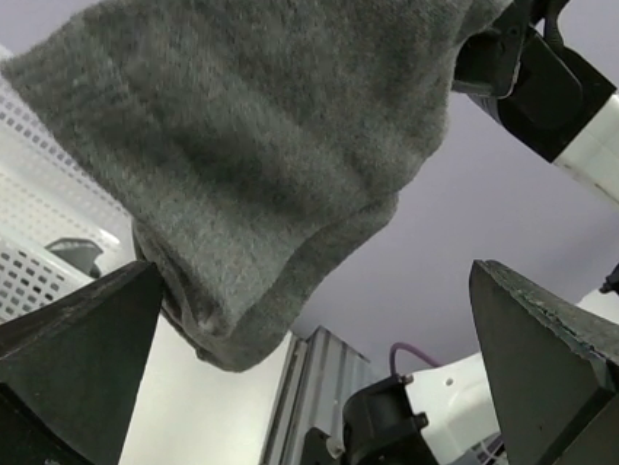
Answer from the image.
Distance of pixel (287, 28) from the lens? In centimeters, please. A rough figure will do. Pixel (287, 28) sits about 12 centimeters away.
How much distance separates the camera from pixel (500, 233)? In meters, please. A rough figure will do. The depth is 0.73 meters.
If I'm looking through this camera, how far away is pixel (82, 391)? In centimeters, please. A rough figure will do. It's about 11 centimeters away.
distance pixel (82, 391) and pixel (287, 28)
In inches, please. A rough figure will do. About 3 inches.
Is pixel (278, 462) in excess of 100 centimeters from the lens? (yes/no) no
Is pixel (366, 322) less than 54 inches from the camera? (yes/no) yes
